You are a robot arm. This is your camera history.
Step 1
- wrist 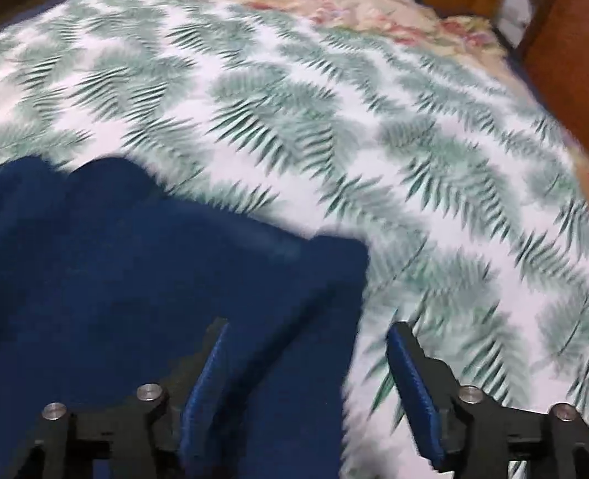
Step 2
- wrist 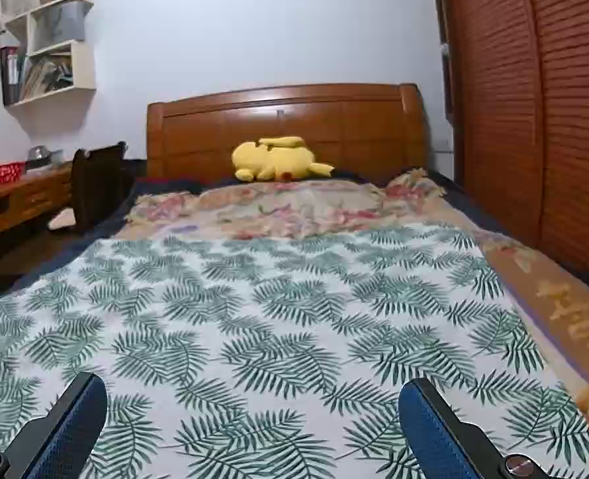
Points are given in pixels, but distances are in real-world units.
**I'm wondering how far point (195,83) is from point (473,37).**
about 1406 mm

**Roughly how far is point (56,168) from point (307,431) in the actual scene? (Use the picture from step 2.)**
about 2135 mm

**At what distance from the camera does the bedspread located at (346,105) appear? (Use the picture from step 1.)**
about 386 mm

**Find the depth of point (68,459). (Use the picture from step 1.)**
about 53 mm

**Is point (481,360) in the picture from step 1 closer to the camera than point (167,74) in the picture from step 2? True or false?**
true

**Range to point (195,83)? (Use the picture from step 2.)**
about 2024 mm

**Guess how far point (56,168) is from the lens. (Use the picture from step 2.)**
about 1977 mm

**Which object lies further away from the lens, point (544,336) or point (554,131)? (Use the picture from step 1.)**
point (554,131)

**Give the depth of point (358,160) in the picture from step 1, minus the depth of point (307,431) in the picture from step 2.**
-112 mm

